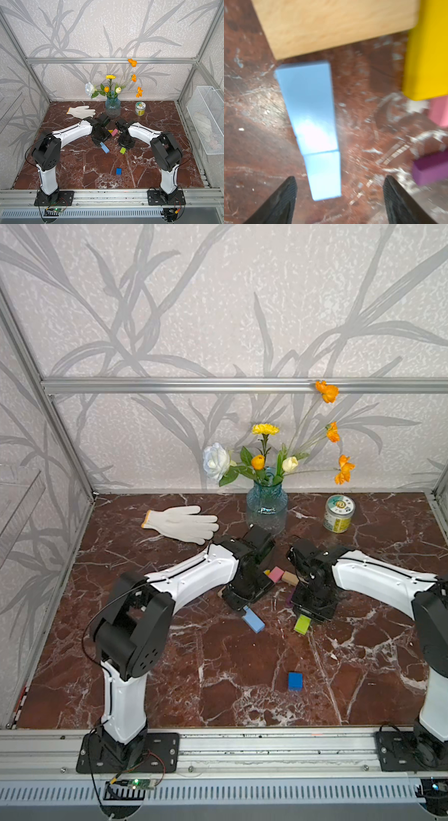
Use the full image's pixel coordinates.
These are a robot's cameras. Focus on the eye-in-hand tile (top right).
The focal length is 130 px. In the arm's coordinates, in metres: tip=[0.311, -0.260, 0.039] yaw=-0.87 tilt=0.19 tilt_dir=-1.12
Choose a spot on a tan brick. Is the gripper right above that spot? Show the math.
Tan brick: at (336, 25)
Spot straight below the gripper: (337, 165)
Error right in the image ≈ 0.000 m
Error up in the image ≈ 0.095 m
Image right, in the arm's axes = (cos(yaw), sin(yaw)) = (cos(-0.87), sin(-0.87)) = (0.645, -0.764)
Image up, in the arm's axes = (-sin(yaw), cos(yaw)) = (0.764, 0.645)
Move = error right · image right + error up · image up = 0.000 · (0.645, -0.764) + 0.095 · (0.764, 0.645) = (0.073, 0.061) m
New position = tip + move = (0.311, -0.260) + (0.073, 0.061) = (0.384, -0.199) m
Distance to move = √(0.073² + 0.061²) = 0.095 m
Lined up (within 0.02 m)? 0.095 ≥ 0.02, so no
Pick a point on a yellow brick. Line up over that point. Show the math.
Yellow brick: at (433, 49)
Spot straight below the gripper: (337, 165)
Error right in the image ≈ 0.058 m
Error up in the image ≈ 0.084 m
Image right, in the arm's axes = (cos(yaw), sin(yaw)) = (cos(-0.87), sin(-0.87)) = (0.645, -0.764)
Image up, in the arm's axes = (-sin(yaw), cos(yaw)) = (0.764, 0.645)
Move = error right · image right + error up · image up = 0.058 · (0.645, -0.764) + 0.084 · (0.764, 0.645) = (0.102, 0.010) m
New position = tip + move = (0.311, -0.260) + (0.102, 0.010) = (0.413, -0.250) m
Distance to move = √(0.102² + 0.010²) = 0.102 m
Lined up before the move (within 0.02 m)? 0.102 ≥ 0.02, so no
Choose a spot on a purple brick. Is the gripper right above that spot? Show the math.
Purple brick: at (441, 166)
Spot straight below the gripper: (337, 165)
Error right in the image ≈ 0.114 m
Error up in the image ≈ -0.027 m
Image right, in the arm's axes = (cos(yaw), sin(yaw)) = (cos(-0.87), sin(-0.87)) = (0.645, -0.764)
Image up, in the arm's axes = (-sin(yaw), cos(yaw)) = (0.764, 0.645)
Move = error right · image right + error up · image up = 0.114 · (0.645, -0.764) + (-0.027) · (0.764, 0.645) = (0.053, -0.105) m
New position = tip + move = (0.311, -0.260) + (0.053, -0.105) = (0.364, -0.365) m
Distance to move = √(0.053² + (-0.105)²) = 0.118 m
Lined up (within 0.02 m)? 0.118 ≥ 0.02, so no
